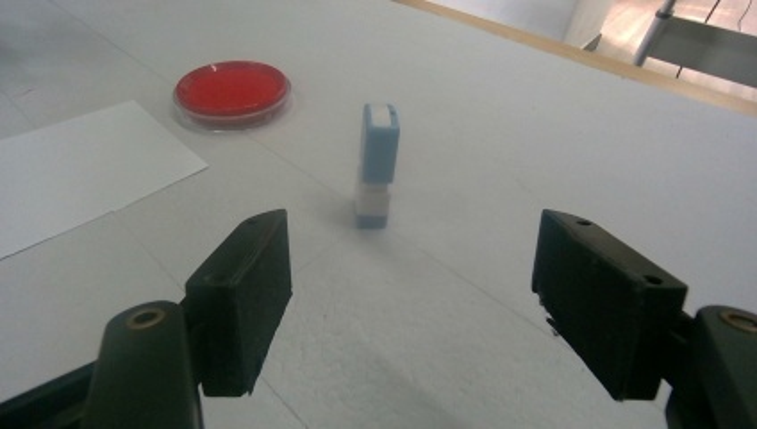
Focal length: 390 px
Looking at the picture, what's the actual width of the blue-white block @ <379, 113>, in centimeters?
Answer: Best guess: 1.5cm.
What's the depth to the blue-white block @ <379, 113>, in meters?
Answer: Its depth is about 0.172m.
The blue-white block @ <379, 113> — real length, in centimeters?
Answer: Around 3.5cm, longest side.
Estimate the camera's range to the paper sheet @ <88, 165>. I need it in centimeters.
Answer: Maybe 22.7cm.
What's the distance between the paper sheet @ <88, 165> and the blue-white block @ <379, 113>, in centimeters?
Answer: 18.1cm
